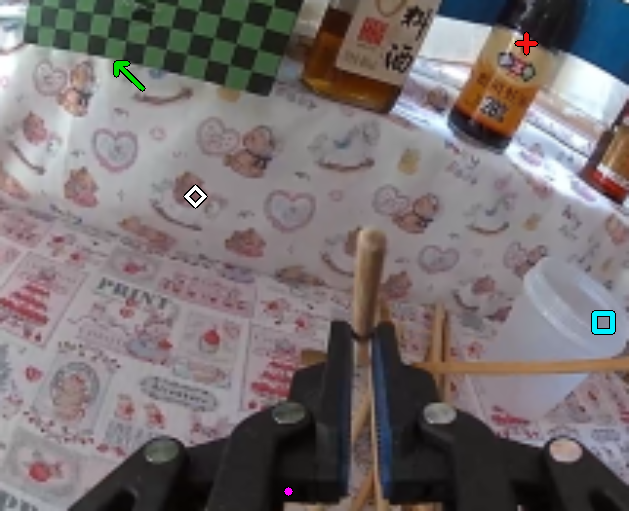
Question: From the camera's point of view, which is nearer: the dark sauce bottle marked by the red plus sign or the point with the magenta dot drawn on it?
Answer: point with the magenta dot drawn on it

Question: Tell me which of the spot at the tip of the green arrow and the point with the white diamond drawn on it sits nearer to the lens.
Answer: spot at the tip of the green arrow

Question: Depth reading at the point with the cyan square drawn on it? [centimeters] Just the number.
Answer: 26

